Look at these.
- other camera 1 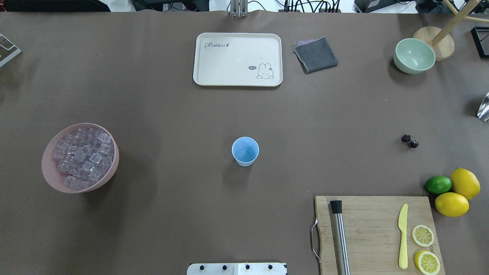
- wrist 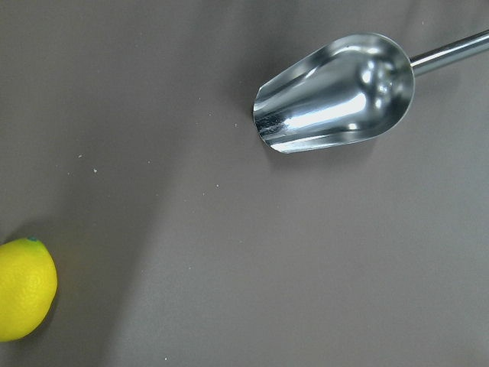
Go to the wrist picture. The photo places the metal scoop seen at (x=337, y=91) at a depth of 33.2 centimetres.
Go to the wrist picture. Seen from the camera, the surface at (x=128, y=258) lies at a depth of 34.2 centimetres.
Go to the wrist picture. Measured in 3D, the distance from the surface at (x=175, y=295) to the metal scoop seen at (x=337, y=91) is 25.0 centimetres.
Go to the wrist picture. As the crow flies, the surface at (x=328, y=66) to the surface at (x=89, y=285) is 30.8 centimetres.
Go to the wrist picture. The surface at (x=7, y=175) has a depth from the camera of 32.9 centimetres.
